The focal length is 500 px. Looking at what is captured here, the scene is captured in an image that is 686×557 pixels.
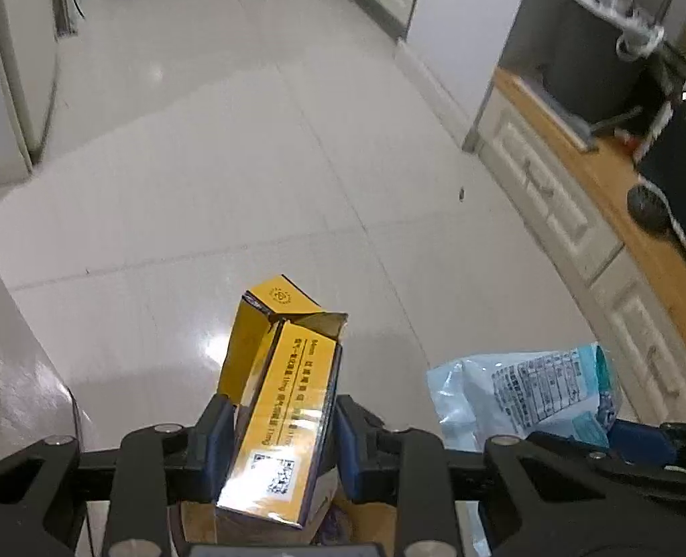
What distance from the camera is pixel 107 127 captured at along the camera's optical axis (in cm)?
108.2

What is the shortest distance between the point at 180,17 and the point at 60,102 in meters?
0.60

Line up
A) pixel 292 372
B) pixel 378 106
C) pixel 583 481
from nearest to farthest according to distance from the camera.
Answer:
pixel 583 481 → pixel 292 372 → pixel 378 106

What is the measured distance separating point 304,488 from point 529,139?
1.08 m

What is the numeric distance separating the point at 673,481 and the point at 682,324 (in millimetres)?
798

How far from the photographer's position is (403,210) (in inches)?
42.65

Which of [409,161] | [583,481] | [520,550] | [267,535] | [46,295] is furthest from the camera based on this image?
[409,161]

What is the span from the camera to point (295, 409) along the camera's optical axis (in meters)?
0.13

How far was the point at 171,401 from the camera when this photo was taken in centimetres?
73.3

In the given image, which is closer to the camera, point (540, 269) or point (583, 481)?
point (583, 481)

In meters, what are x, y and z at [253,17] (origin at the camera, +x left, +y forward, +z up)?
(0.286, 1.553, 0.910)

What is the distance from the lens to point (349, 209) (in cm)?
105.3

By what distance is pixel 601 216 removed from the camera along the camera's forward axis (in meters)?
0.90

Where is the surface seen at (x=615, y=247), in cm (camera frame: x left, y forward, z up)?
(-53.6, 87.8, 6.2)

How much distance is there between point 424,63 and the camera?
1.36 metres

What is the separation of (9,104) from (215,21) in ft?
2.94

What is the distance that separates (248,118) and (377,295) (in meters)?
0.57

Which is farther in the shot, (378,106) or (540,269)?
(378,106)

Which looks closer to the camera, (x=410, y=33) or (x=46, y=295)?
(x=46, y=295)

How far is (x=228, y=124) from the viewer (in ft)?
3.79

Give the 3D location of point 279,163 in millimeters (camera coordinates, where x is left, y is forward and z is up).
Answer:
(140, 1102, 258)

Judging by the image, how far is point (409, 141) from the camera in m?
1.25

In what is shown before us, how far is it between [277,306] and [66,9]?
163.9 centimetres
